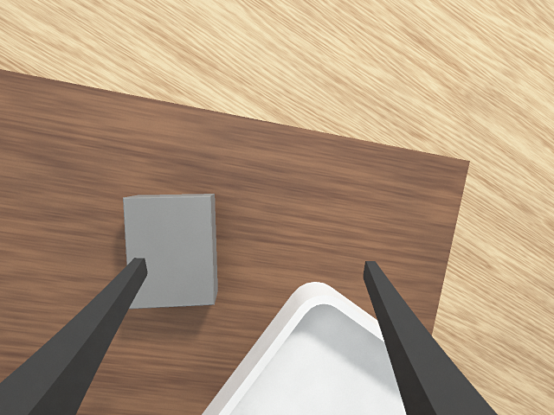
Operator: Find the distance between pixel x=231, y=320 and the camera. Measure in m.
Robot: Close to 0.269 m.
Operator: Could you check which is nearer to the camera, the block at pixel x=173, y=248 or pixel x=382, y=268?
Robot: It looks like the block at pixel x=173, y=248 is nearer.
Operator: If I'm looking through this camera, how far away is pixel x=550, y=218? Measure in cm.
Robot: About 28.7 cm.
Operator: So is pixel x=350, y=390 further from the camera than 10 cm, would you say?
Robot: Yes
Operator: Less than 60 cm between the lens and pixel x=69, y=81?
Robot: Yes
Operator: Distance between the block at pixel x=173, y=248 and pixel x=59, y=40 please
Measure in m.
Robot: I get 0.170 m.
